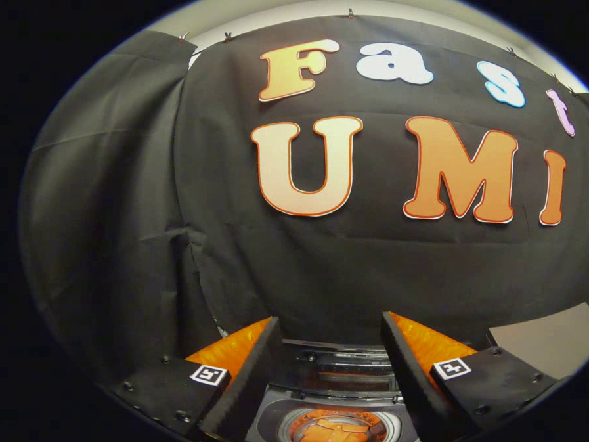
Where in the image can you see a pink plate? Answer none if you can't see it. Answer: none
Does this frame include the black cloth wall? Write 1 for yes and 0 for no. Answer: 1
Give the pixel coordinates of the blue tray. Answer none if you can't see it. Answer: none
